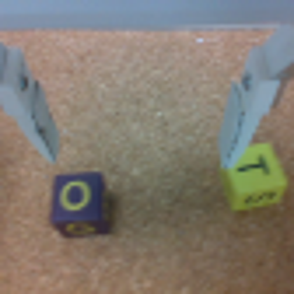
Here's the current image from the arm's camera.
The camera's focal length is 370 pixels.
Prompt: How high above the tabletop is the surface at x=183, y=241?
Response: 0 millimetres

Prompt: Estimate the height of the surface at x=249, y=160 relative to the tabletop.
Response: 34 millimetres

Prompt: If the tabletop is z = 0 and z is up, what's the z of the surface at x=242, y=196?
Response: 27 millimetres

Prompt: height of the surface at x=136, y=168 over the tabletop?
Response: 0 millimetres

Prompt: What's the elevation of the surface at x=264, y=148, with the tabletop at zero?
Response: 35 millimetres

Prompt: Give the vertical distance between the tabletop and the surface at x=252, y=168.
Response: 34 millimetres

